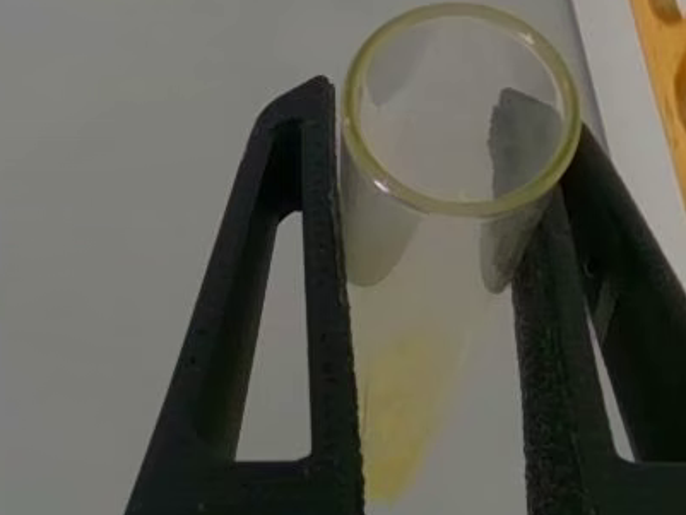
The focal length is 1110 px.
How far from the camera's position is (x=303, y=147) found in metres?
0.120

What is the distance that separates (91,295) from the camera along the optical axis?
1.351 ft

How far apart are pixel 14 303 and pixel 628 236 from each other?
1.100 feet

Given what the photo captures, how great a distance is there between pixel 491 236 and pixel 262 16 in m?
0.366

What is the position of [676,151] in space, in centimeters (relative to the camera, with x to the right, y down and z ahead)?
(7.8, -2.5, 26.0)

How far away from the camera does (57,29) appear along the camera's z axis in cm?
43.6

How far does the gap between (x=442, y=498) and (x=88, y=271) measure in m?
0.157

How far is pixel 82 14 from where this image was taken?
0.440m

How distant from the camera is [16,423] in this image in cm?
39.5

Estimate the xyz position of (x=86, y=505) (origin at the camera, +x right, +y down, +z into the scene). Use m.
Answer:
(-0.090, 0.086, 0.393)

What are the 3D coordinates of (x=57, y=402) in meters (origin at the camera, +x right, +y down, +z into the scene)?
(-0.103, 0.051, 0.399)

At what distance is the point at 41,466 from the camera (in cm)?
39.3

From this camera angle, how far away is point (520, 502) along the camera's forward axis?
16.81 inches

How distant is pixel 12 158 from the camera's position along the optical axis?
0.419m

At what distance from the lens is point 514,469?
430mm

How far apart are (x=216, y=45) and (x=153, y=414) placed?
152mm
